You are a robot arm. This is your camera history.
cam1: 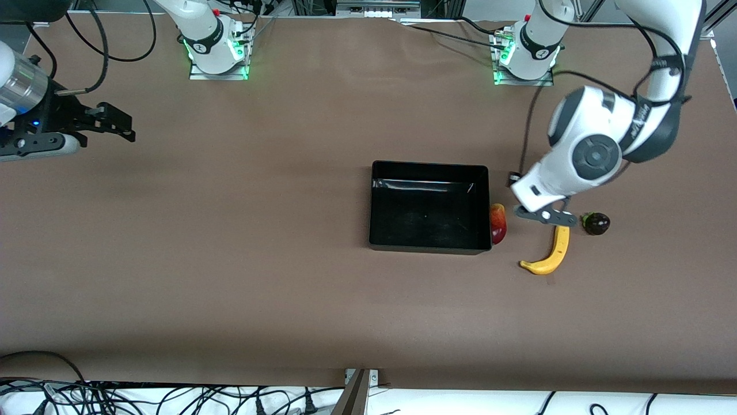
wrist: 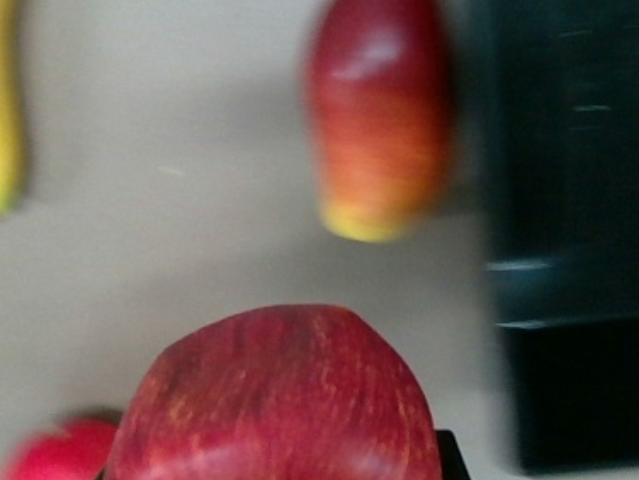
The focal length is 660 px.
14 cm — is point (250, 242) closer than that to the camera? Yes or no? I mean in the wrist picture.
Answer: No
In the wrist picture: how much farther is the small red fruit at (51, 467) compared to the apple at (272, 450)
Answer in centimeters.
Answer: About 24.0 cm
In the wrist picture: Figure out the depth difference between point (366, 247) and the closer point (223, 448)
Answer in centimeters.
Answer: About 23.4 cm
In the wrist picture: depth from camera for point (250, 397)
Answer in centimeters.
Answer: About 12.0 cm
